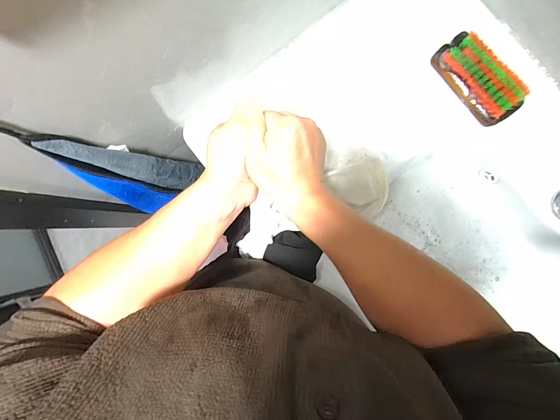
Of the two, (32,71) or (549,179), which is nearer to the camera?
(32,71)

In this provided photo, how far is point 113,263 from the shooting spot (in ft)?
0.859

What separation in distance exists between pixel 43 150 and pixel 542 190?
0.652m

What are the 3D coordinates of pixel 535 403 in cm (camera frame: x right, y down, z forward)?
(16.2, 12.3, 18.7)

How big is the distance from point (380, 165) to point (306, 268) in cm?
20.9

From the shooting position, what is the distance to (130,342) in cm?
19.8

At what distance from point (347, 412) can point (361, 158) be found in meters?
0.371

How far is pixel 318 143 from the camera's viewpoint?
0.952 ft

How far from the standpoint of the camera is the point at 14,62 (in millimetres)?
226

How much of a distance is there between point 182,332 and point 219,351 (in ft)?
0.115

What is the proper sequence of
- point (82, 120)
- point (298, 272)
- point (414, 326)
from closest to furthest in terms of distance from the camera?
point (414, 326) < point (82, 120) < point (298, 272)

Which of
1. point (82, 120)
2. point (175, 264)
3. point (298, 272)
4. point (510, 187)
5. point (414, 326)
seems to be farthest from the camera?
point (510, 187)

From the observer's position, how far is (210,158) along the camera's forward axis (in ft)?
0.956

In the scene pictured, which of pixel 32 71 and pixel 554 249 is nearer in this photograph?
pixel 32 71

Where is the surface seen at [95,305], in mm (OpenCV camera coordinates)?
(-152, 79, 243)

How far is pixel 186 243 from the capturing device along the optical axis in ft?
0.910

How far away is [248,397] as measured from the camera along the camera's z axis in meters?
0.169

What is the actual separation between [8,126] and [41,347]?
0.648ft

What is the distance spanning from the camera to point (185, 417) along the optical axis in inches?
6.24

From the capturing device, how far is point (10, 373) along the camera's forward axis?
178mm

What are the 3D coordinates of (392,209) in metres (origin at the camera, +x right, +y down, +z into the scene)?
(0.201, 0.000, 0.526)

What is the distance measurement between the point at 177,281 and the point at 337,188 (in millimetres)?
271

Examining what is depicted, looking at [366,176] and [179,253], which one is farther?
[366,176]
